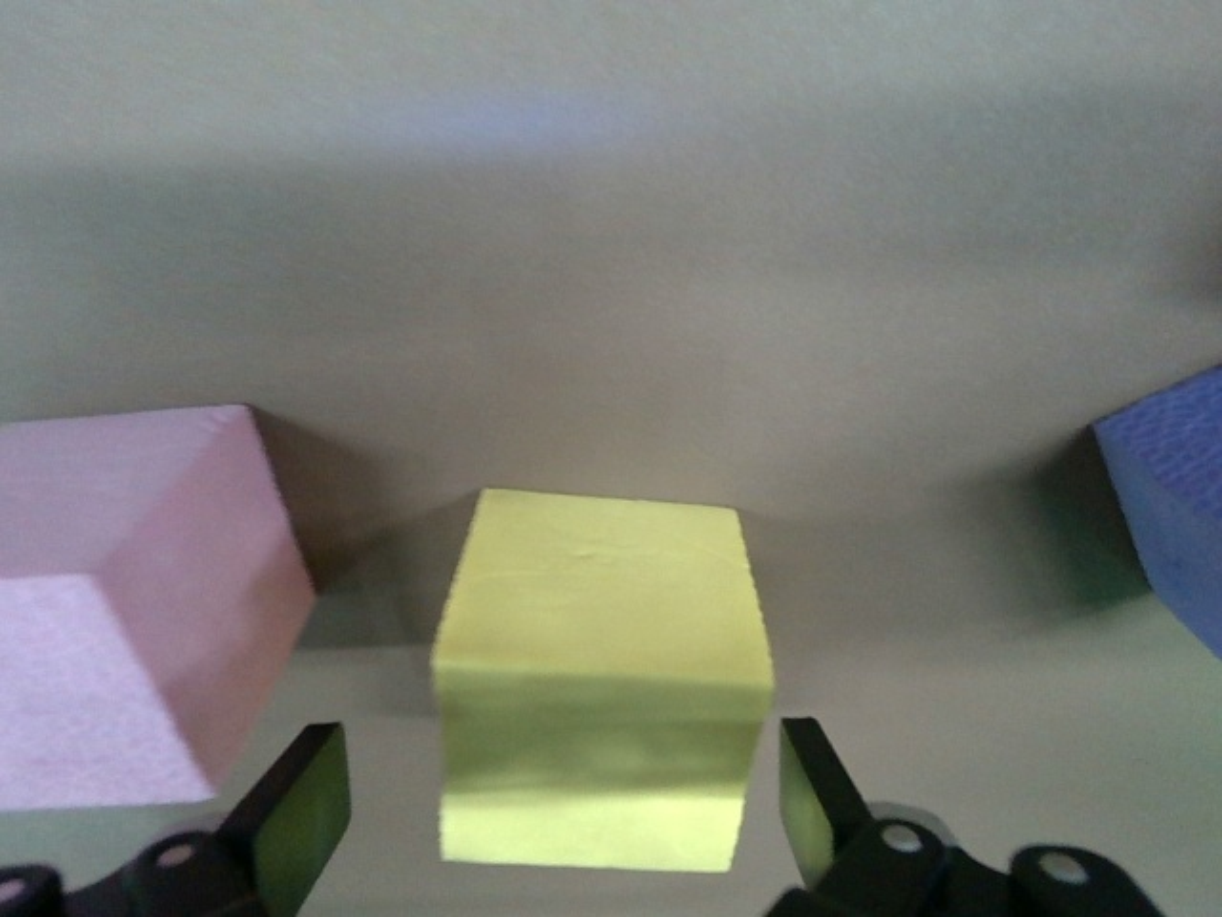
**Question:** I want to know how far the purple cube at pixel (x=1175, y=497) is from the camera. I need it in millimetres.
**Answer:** 148 millimetres

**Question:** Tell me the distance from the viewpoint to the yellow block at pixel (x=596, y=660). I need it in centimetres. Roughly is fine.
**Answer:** 13 centimetres

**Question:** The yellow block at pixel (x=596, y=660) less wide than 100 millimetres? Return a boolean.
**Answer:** true

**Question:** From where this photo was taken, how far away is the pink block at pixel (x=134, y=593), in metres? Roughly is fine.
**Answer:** 0.13 metres

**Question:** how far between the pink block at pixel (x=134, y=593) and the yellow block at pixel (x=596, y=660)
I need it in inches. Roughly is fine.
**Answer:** 3 inches

